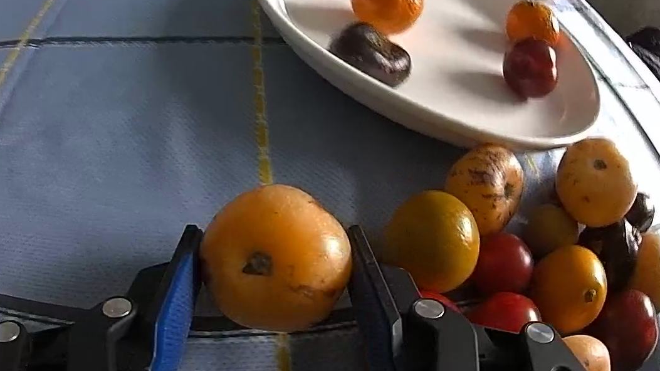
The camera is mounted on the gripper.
(1) Check whether the width of the orange fruit is under 0.08 metres.
(A) No
(B) Yes
Solution: B
